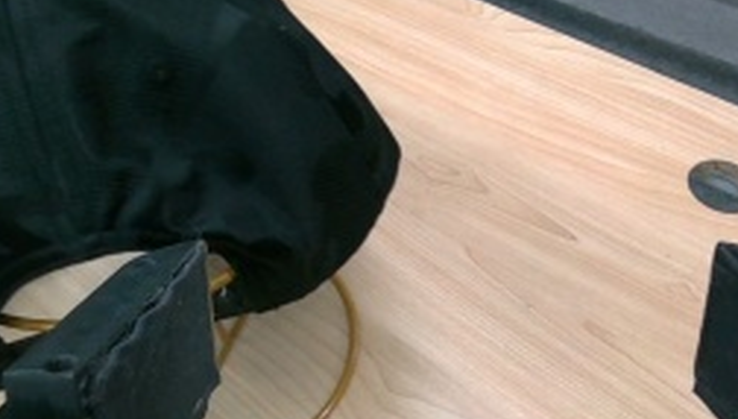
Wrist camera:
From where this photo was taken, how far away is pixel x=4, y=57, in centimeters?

18.3 cm

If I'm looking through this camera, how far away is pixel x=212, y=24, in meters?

0.203 m

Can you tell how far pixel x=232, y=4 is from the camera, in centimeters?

21.4 cm

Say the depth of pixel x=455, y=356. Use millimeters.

384 mm

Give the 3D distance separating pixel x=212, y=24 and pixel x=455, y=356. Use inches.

10.0 in

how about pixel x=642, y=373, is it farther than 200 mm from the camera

Yes

